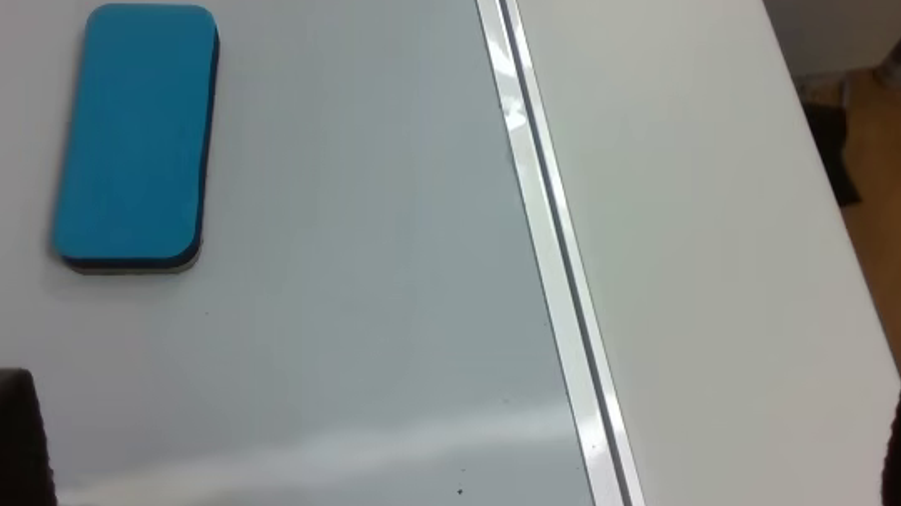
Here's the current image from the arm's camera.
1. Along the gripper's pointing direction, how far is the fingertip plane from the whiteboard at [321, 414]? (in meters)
0.207 m.
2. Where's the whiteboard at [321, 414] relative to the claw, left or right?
Left.
